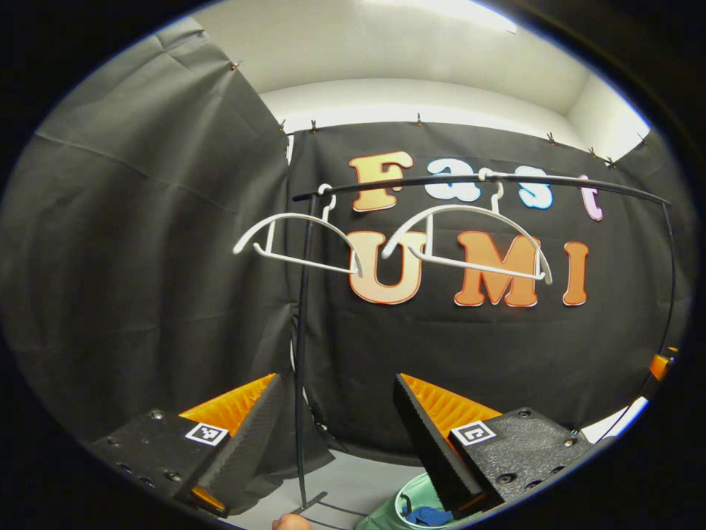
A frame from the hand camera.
1. Compute the depth of the point at (321, 419) in camera coordinates. Use cm.
about 93.3 cm
2. Report the depth value at the point at (480, 372). Use cm.
about 72.4 cm
3. From the camera's viewpoint, is the point at (210, 321) closer in than the point at (250, 397)? Write 1 for yes and 0 for no.
0
